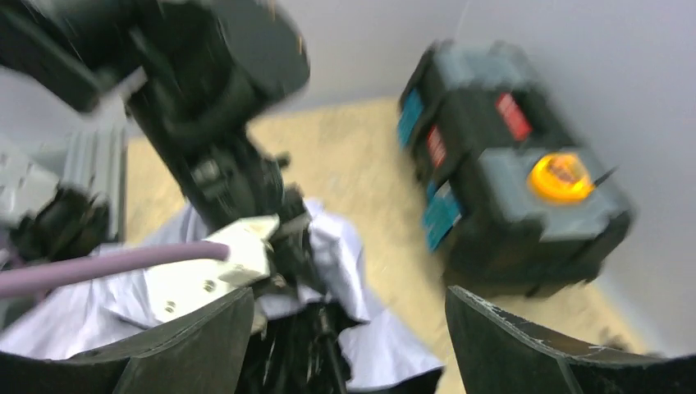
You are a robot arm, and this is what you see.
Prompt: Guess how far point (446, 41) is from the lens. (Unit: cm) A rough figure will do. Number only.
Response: 82

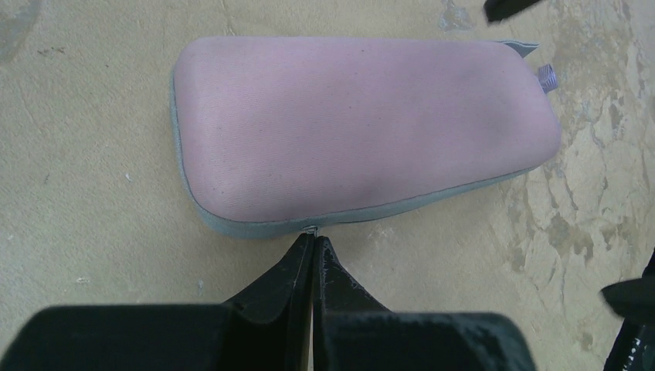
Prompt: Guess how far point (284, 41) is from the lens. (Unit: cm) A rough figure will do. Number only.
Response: 13

